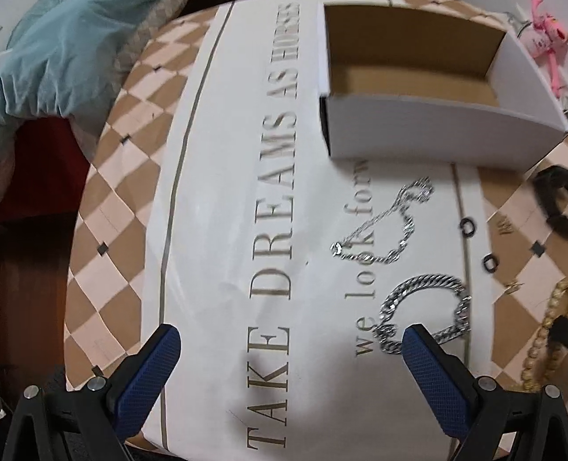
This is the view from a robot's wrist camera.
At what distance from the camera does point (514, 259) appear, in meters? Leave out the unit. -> 0.147
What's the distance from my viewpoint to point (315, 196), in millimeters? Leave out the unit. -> 189
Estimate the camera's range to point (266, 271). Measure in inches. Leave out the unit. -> 7.1
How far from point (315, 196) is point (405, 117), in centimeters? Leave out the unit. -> 8.3
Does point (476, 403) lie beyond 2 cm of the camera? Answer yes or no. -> Yes.
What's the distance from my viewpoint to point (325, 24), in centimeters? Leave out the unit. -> 14.8
